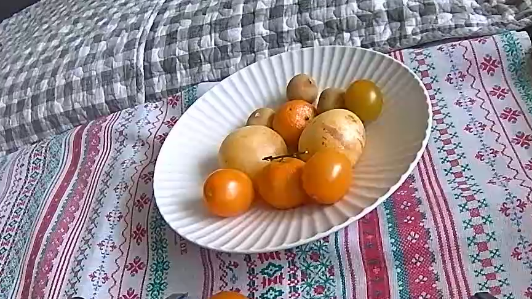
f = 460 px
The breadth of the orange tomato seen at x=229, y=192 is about 3.4 centimeters.
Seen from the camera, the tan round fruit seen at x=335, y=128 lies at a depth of 30.3 centimeters.
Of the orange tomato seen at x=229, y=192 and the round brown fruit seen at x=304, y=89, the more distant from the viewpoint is the round brown fruit.
